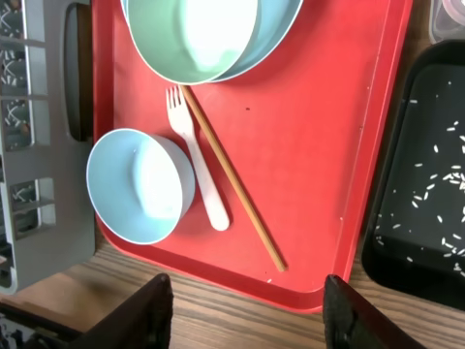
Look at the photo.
* **the chopstick forward separation from the gripper tips along the approach axis:** 24 cm
* **side shift to align with the chopstick:** left 5 cm
